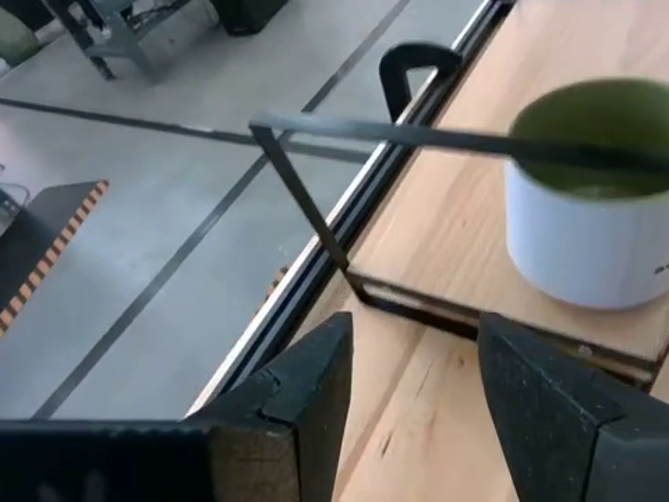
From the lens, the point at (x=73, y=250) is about 7 ft away.
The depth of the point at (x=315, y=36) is 10 ft.
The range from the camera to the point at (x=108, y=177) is 8 ft.
